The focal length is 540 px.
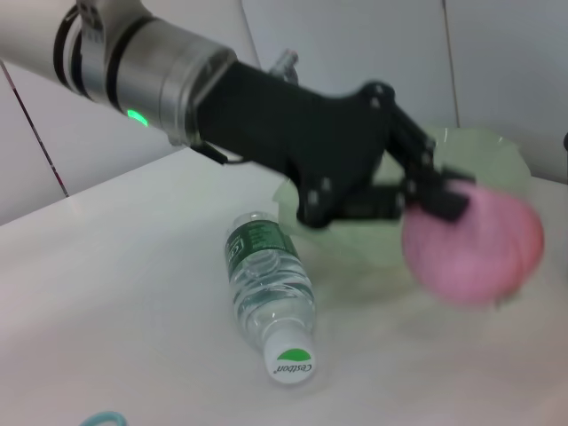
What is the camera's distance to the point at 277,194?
1.647 feet

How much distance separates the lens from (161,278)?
53.0cm

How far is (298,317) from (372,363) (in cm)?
5.8

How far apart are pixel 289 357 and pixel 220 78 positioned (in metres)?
0.17

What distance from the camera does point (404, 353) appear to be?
1.185ft

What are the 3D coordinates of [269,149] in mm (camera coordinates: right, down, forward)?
(-10, -32, 269)

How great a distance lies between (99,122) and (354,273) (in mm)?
543

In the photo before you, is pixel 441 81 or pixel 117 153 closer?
pixel 441 81

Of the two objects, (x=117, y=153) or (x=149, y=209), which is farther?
(x=117, y=153)

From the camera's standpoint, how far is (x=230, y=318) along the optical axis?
0.44 metres

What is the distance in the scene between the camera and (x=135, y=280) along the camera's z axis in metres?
0.54

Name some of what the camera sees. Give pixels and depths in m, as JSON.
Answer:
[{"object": "pale-green fruit plate", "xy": [483, 149], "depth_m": 0.500}]

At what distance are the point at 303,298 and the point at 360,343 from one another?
5.3 centimetres

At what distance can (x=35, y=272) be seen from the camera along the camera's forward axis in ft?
2.01

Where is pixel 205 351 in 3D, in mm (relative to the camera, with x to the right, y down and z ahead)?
(-65, 106, 413)

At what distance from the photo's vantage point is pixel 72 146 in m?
0.82

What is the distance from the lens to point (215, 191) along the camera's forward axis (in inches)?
27.35

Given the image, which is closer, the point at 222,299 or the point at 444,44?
the point at 222,299
